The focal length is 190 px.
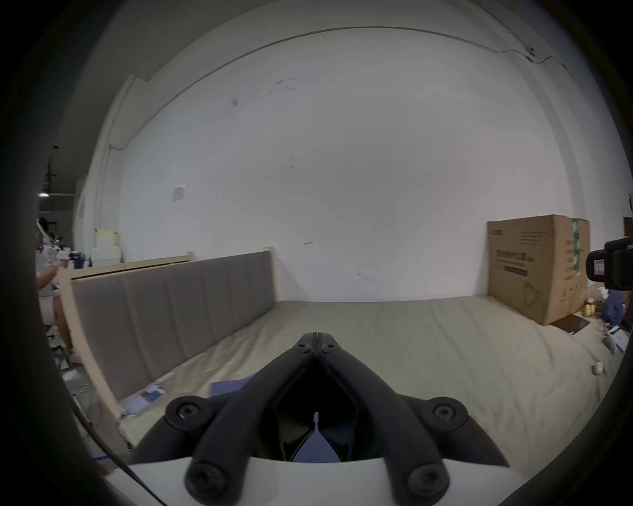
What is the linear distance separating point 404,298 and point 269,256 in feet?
3.04

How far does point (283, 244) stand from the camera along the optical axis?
1.27m

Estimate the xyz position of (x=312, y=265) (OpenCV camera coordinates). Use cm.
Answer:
(-2.9, 8.0, 123.6)

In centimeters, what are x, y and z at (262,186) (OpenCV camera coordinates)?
(-40.0, -49.2, 128.1)

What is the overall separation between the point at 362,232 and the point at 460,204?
27.65 inches

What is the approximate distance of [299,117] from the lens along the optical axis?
3.834 feet

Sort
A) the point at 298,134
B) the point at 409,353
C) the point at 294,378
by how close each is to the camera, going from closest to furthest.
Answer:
the point at 294,378 < the point at 409,353 < the point at 298,134

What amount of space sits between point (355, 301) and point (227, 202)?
1228 millimetres

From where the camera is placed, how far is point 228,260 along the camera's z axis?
823 millimetres

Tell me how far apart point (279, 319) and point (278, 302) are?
0.32 metres

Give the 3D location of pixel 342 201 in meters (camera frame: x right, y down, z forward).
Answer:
(0.159, -0.334, 1.153)

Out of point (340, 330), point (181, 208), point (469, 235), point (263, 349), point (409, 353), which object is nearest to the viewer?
point (409, 353)

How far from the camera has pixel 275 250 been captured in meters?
1.29

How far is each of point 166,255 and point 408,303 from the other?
2288 mm

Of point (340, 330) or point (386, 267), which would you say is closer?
point (340, 330)

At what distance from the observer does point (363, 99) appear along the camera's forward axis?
103.8cm

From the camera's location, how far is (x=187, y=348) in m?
0.52

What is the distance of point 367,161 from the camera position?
108.9 centimetres

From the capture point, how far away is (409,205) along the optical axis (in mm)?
1050

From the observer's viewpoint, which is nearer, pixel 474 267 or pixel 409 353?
pixel 409 353

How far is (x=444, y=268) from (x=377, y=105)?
122.1cm

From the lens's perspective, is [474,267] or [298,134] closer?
[474,267]

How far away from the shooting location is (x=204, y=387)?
388 millimetres
